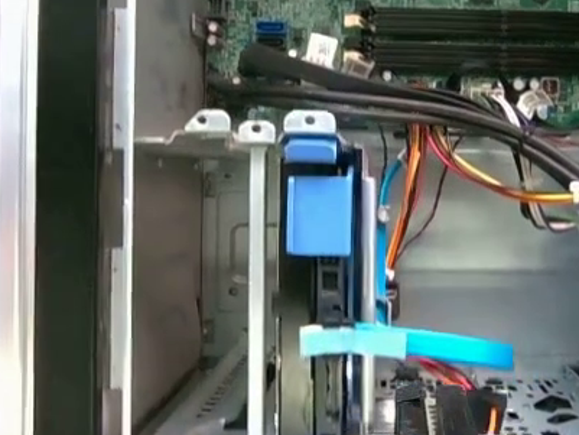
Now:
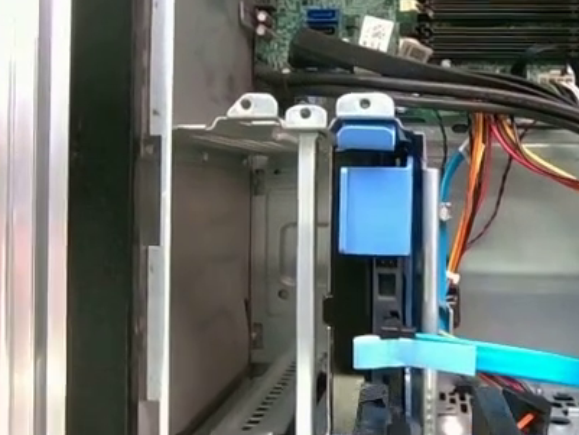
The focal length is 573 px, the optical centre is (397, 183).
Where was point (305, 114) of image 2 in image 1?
[256, 129]
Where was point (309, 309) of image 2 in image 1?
[260, 304]
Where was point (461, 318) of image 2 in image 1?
[400, 310]
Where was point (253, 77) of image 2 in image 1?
[205, 86]
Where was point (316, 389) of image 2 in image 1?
[266, 377]
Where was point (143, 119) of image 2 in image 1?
[106, 133]
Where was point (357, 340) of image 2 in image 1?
[303, 330]
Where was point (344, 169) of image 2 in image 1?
[291, 179]
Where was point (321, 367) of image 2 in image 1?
[270, 358]
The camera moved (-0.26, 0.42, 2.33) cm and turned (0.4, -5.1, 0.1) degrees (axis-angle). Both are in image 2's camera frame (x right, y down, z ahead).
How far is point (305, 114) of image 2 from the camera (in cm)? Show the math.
In image 1: (256, 129)
Lens distortion: small
Without the rotation = (256, 129) rotated by (-0.4, 5.1, -0.1) degrees = (309, 134)
Parallax in y = 134 − 114 = 20 px
Pixels from centre = 134 − 183 = -49 px
Depth = (focal length × move down − pixels from centre × move ahead) ÷ parallax = (573 × 0.42 − (-49) × 2.33) ÷ 20 = (240.66 − (-114.17)) ÷ 20 = 354.83 ÷ 20 = 17.7 cm
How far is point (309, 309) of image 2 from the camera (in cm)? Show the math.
In image 1: (260, 304)
Lens distortion: small
Without the rotation = (260, 304) rotated by (-0.4, 5.1, -0.1) degrees = (313, 306)
Parallax in x = 313 − 309 = 4 px, too small to triangulate
Depth by eye ≈ 17.4 cm
